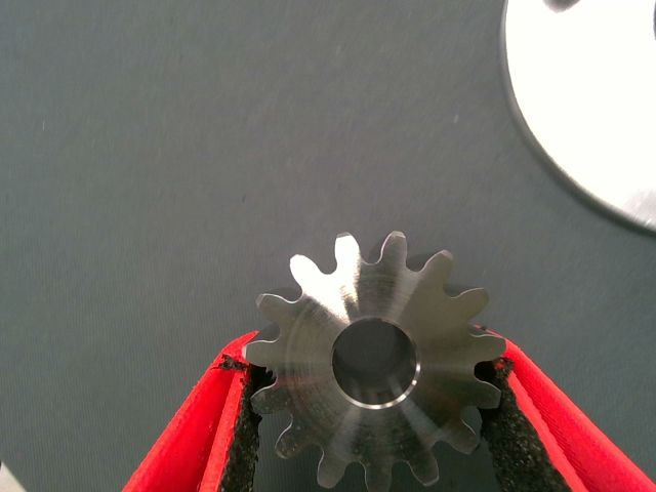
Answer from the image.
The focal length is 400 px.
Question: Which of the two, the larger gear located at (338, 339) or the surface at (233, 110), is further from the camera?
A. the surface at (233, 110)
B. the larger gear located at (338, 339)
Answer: A

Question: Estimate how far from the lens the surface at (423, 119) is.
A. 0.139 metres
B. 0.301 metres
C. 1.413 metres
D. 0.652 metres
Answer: A

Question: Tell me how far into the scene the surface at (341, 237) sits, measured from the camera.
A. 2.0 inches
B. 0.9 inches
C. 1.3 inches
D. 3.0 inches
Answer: D

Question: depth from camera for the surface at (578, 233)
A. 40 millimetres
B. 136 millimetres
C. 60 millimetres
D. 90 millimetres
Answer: B

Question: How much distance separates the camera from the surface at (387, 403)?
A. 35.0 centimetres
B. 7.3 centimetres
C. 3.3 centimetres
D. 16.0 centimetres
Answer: B

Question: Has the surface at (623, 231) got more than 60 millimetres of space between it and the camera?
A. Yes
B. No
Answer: A

